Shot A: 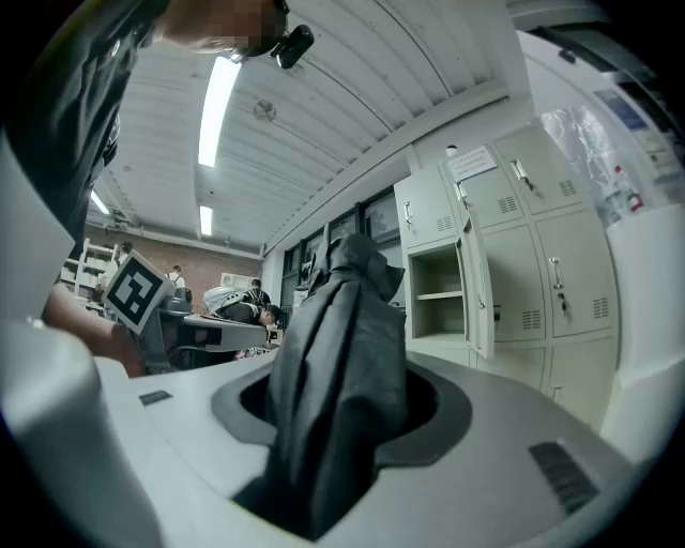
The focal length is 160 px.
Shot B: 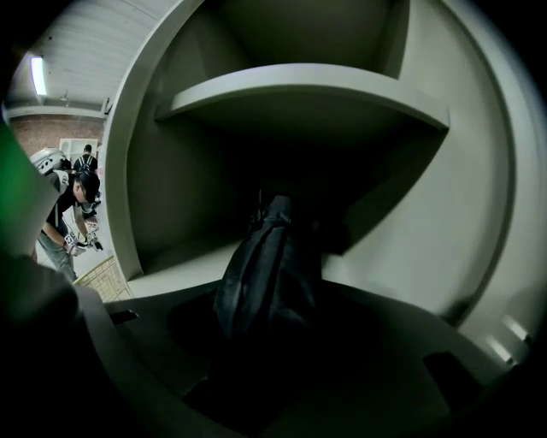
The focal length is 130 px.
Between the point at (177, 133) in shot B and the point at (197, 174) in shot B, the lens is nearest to the point at (177, 133) in shot B.
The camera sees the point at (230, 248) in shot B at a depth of 0.2m.
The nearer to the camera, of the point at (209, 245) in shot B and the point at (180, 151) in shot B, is the point at (180, 151) in shot B.
